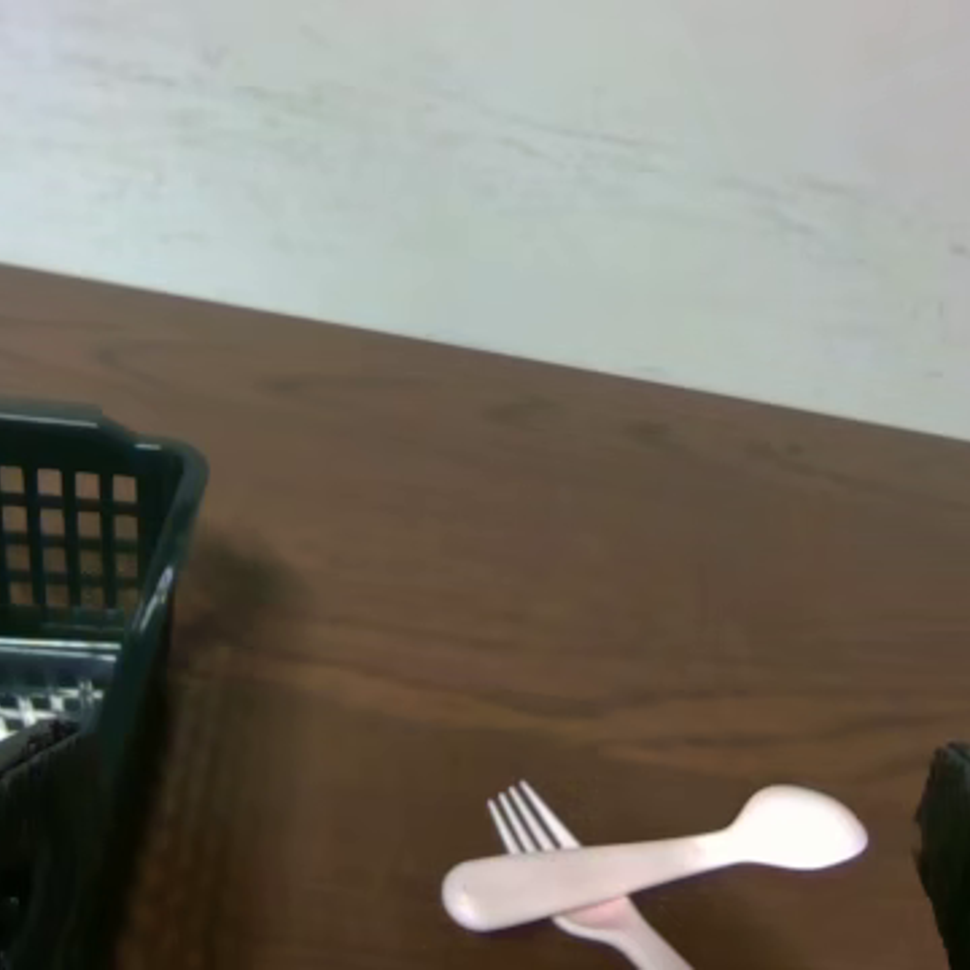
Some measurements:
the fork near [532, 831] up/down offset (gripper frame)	Down: 15.4 centimetres.
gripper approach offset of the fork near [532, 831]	14.3 centimetres.
